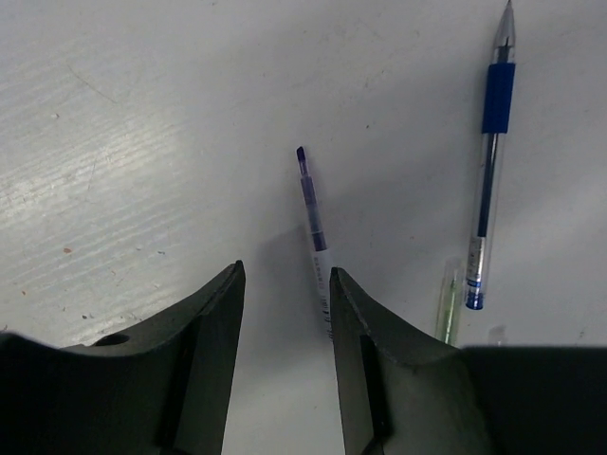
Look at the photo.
> On the horizontal interval spanning the centers of the thin pen at pixel (311, 204) and the blue-grip pen at pixel (488, 171), which end, left or right, is the thin pen at pixel (311, 204) at?
[A] right
[B] left
B
> Which side of the blue-grip pen at pixel (488, 171) needs a block so the thin pen at pixel (311, 204) can't slide sideways into it, left or right, from the camera's view?
[A] left
[B] right
A
